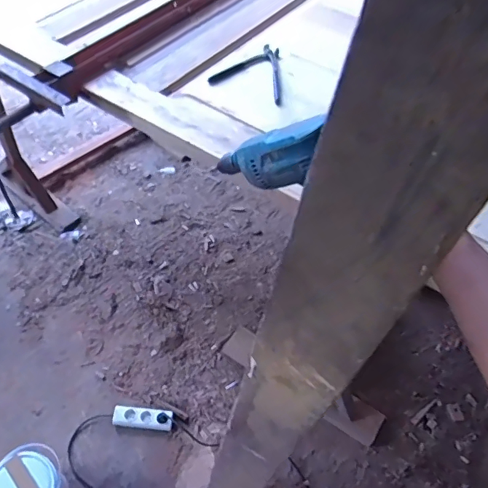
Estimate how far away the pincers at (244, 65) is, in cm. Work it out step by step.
Edge pixels: (207, 80), (281, 80)
Physical size ≈ 17.6 cm
Size in pixels = 281 - 207 = 74 px
Focal length ≈ 470 px
Distance from the camera = focal length * physical size / size in pixels = 470 * 17.6 / 74 = 111.8 cm
